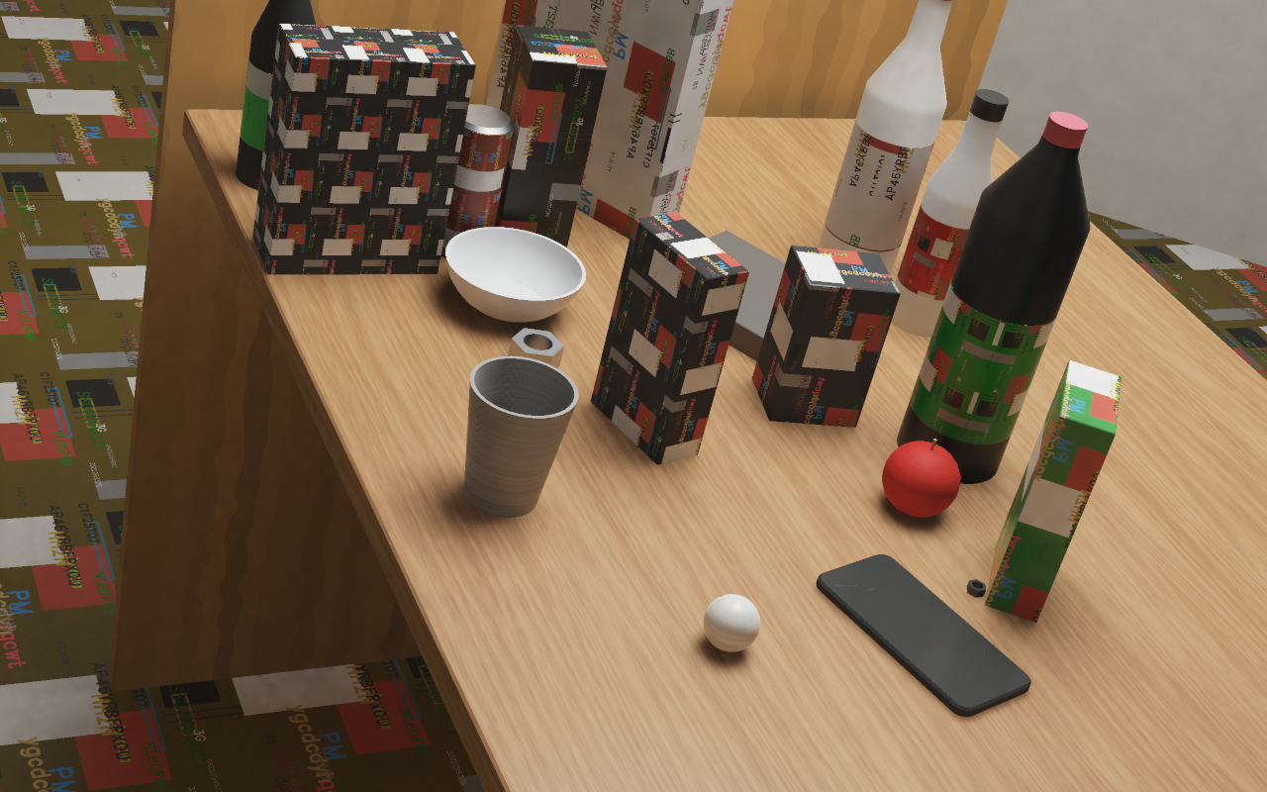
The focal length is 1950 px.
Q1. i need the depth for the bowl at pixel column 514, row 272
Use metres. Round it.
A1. 1.7

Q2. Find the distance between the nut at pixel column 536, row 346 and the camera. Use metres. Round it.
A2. 1.6

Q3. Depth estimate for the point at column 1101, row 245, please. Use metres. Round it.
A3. 2.1

